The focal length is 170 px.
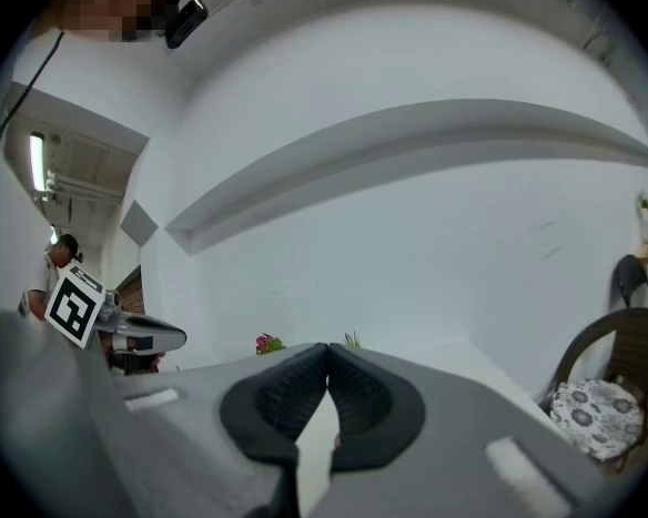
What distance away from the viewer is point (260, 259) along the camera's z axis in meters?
0.665

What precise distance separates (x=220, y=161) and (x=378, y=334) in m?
0.874

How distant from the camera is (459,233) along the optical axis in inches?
17.20

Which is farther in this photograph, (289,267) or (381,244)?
(289,267)

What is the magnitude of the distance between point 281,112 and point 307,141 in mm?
183

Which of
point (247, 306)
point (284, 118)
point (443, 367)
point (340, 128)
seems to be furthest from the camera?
point (247, 306)

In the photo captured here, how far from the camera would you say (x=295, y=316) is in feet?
1.964

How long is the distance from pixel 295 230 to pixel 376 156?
402 millimetres

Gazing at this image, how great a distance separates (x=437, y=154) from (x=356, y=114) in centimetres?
31.8

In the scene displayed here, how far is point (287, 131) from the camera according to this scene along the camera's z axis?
46.0 cm

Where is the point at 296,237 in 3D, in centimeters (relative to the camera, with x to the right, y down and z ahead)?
(-10.1, -7.8, 61.5)

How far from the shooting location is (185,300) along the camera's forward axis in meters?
0.770

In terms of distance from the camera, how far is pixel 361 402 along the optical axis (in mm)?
68

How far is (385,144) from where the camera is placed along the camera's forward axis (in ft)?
1.708

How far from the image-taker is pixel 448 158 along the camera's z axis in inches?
17.75

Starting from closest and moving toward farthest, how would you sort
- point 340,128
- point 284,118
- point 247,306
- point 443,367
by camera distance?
point 443,367, point 340,128, point 284,118, point 247,306

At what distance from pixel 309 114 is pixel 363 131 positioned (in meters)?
0.182

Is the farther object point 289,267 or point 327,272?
point 289,267

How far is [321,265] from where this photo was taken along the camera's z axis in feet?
1.896

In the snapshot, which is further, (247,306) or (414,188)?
(247,306)

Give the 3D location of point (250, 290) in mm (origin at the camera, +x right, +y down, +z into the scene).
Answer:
(-314, 131, 675)

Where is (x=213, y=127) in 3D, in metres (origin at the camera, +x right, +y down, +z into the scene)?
(-0.553, -0.656, 0.621)

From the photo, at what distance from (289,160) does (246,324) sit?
2.247 ft
